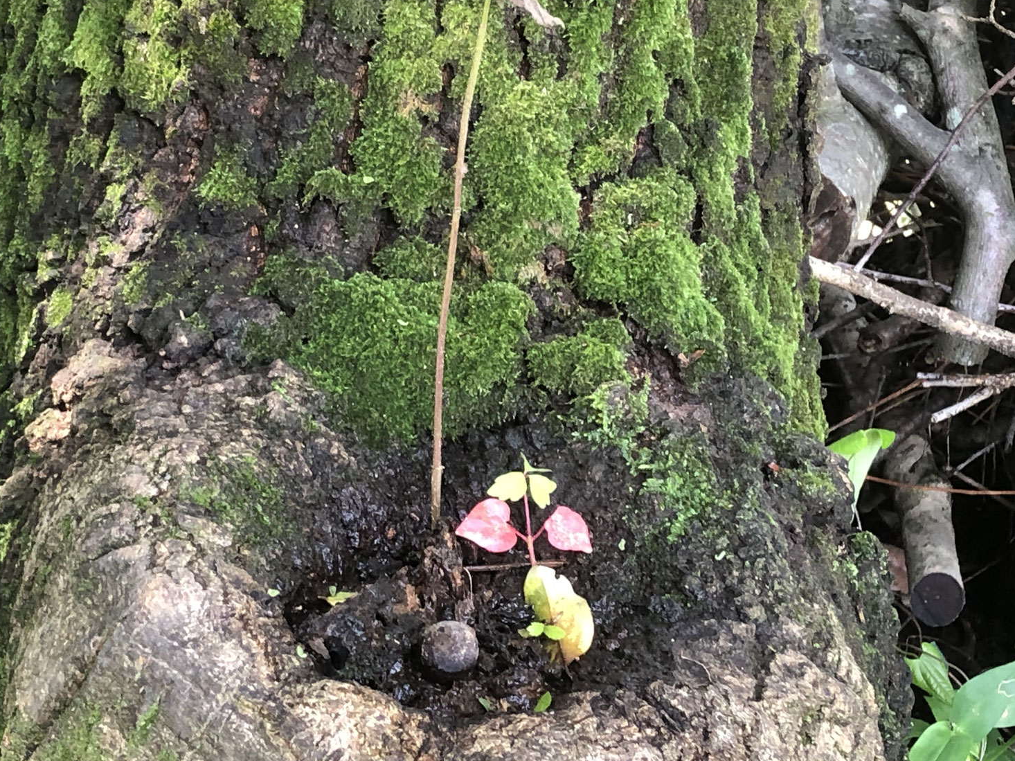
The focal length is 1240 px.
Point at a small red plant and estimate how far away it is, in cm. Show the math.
Position in the image: (540, 580)
Edge pixels: (501, 475), (579, 655)
Span in pixels = √((579 - 501)² + (655 - 475)²) = 196 px
True span ≈ 7.1 cm
Distance = focal length · true span / span in pixels = 1240 · 7.1 / 196 = 44.9 cm
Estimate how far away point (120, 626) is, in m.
0.415
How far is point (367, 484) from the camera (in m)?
0.484
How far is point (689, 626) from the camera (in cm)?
44.2
